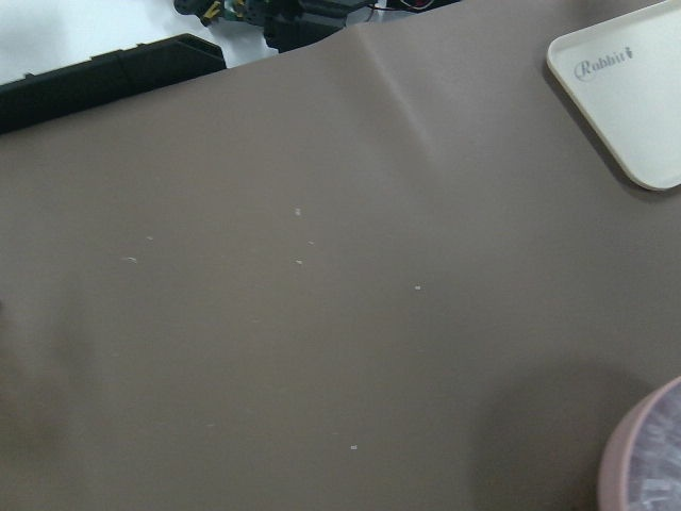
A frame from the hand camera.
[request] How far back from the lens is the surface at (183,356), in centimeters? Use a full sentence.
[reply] In camera coordinates, the surface at (183,356) has a depth of 42.7cm.
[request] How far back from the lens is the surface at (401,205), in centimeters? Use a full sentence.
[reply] In camera coordinates, the surface at (401,205) has a depth of 48.9cm.
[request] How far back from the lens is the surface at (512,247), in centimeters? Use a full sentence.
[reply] In camera coordinates, the surface at (512,247) has a depth of 47.8cm.
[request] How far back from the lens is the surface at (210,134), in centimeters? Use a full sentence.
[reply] In camera coordinates, the surface at (210,134) has a depth of 51.4cm.
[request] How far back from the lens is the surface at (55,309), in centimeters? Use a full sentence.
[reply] In camera coordinates, the surface at (55,309) has a depth of 44.1cm.
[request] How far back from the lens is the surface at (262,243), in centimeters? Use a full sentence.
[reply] In camera coordinates, the surface at (262,243) has a depth of 47.0cm.
